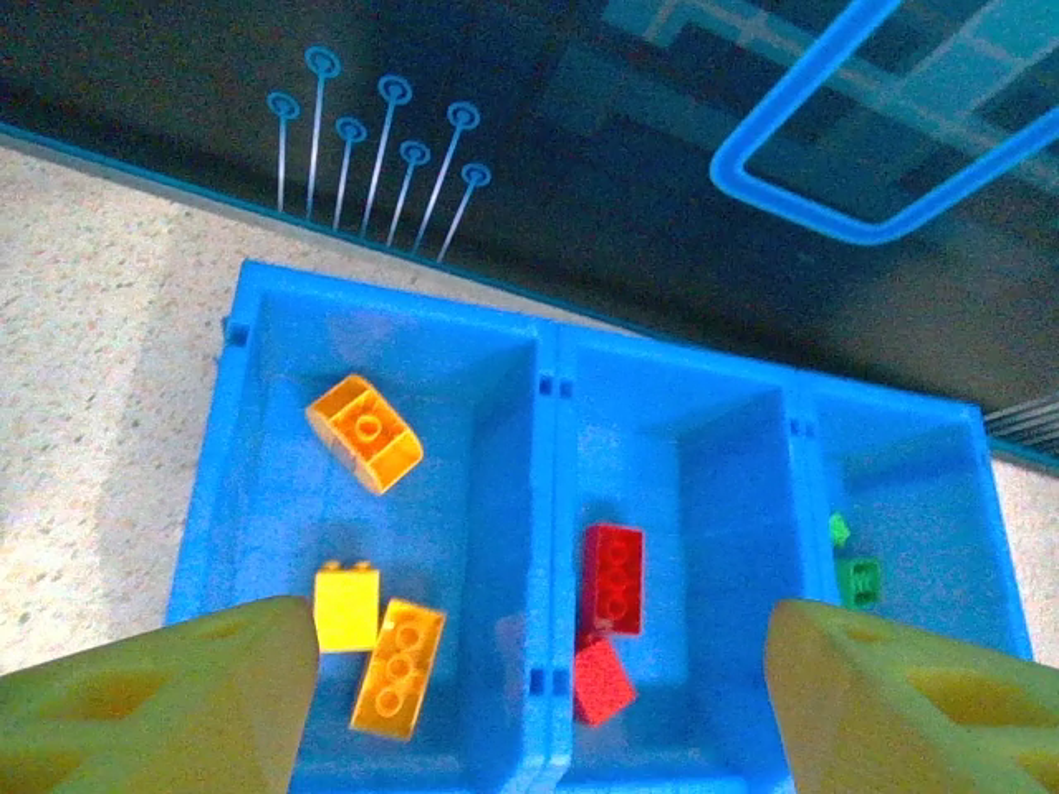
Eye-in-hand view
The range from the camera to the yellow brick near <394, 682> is 33.2cm.
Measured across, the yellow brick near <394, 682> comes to 3.2cm.
